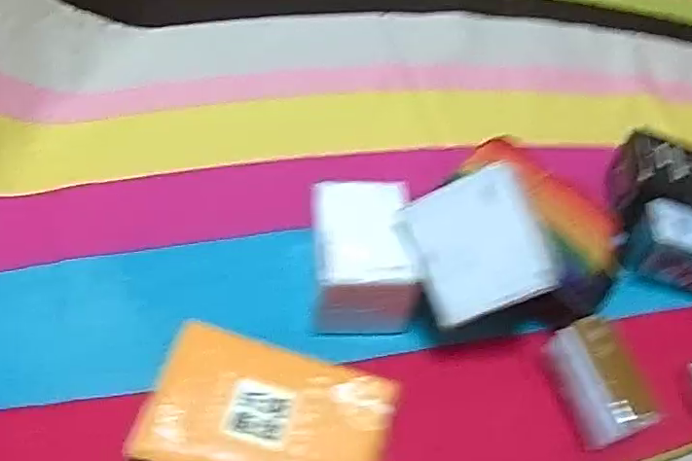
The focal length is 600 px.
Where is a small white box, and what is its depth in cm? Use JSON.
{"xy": [369, 277], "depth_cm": 19.6}
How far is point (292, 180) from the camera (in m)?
0.266
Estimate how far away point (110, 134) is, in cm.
26.5
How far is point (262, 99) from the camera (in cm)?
29.2
